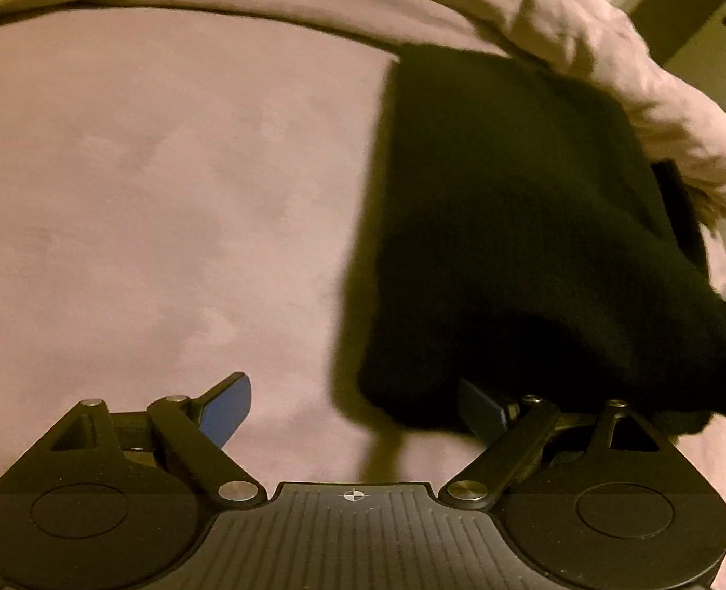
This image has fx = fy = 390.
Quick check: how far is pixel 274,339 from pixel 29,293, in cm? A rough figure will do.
12 cm

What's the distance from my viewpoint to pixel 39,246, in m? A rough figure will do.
0.14 m

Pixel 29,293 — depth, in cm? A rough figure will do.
13 cm

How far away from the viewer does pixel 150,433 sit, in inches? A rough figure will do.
3 in

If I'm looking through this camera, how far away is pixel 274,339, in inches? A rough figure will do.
6 in

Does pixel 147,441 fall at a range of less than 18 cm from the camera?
Yep

